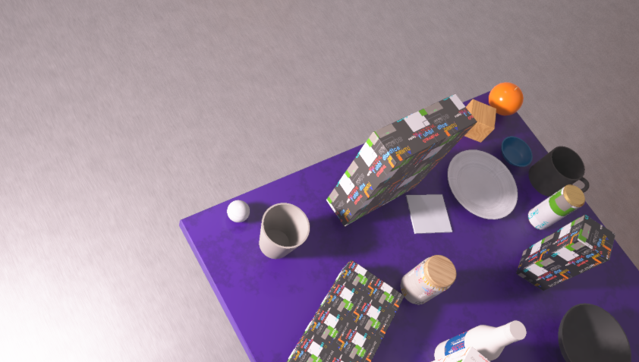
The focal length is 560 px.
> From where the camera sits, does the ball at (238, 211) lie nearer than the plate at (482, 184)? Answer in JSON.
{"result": true}
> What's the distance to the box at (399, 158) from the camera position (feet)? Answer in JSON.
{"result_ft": 3.1}
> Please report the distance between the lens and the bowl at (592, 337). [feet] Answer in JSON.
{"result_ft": 3.9}
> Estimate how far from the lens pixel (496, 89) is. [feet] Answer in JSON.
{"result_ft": 4.6}
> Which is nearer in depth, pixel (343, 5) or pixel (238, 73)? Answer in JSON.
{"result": "pixel (238, 73)"}
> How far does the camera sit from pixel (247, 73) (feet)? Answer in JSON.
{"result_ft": 7.3}
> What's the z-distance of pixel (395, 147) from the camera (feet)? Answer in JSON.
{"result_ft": 3.1}
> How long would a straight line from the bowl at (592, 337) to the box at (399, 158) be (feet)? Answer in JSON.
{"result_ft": 2.1}
